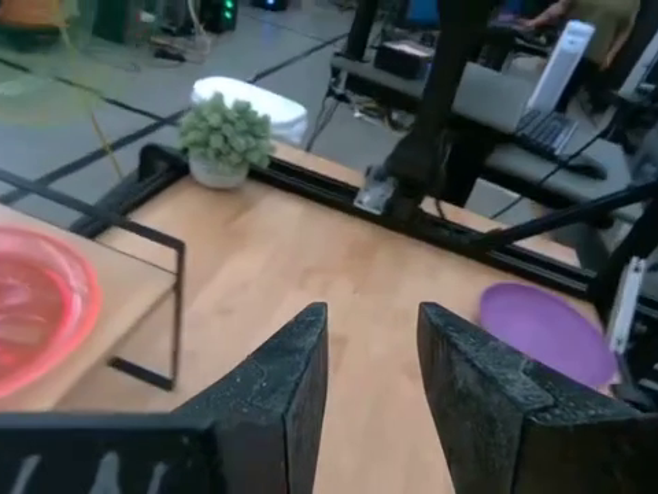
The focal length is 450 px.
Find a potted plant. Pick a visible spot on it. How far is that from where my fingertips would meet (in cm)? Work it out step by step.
Where the fingertips would meet: at (377, 328), depth ≈ 11.0 cm
Potted plant: at (225, 131), depth ≈ 66.0 cm
Forward = object depth − fingertip depth = 66.0 − 11.0 = 55.0 cm
Right of the fingertips ≈ -17.6 cm
Down from the fingertips ≈ -19.8 cm
Total distance = √(forward² + right² + down²) = √(55.0² + (-17.6)² + (-19.8)²) = 61.0 cm
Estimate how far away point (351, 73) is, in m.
1.062
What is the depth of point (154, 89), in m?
3.164
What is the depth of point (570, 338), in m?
0.654
